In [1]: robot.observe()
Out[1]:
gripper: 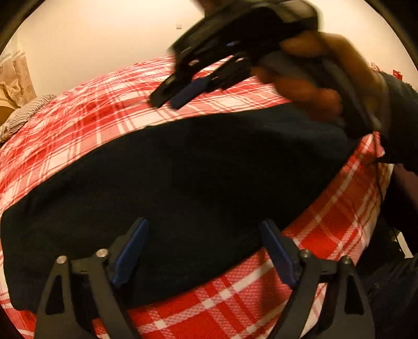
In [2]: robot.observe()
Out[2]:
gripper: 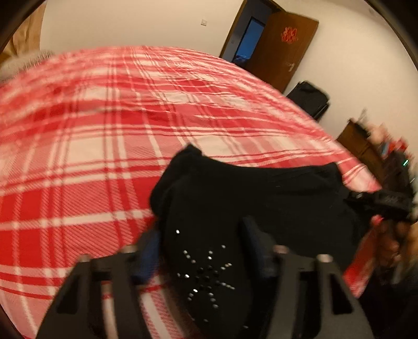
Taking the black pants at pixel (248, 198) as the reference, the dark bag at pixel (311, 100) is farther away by 156 centimeters.
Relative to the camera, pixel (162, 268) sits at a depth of 10 centimeters.
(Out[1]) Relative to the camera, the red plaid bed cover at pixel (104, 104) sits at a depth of 30 centimeters.
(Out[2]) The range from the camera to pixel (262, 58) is 215 centimeters.
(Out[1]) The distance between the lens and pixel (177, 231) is 11 centimeters.
